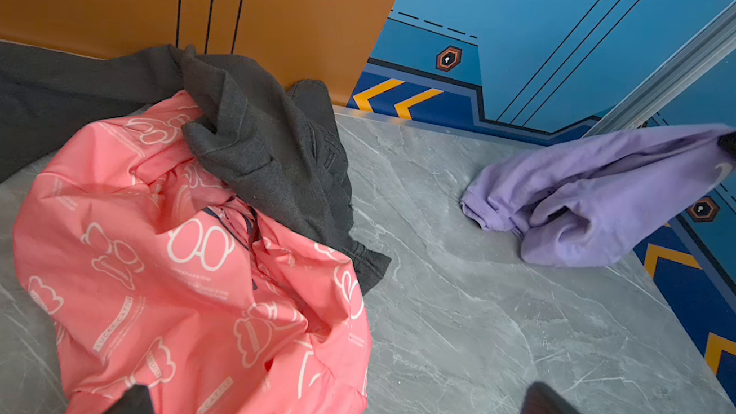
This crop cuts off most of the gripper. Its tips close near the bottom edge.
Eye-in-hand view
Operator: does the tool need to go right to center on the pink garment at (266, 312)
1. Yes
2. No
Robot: 2.
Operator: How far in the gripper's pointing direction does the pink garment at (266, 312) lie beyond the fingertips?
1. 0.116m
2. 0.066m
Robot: 1.
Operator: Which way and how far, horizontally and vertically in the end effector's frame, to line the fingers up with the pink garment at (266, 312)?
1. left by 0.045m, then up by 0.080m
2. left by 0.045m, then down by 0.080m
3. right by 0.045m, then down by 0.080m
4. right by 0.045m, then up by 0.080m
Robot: 2.
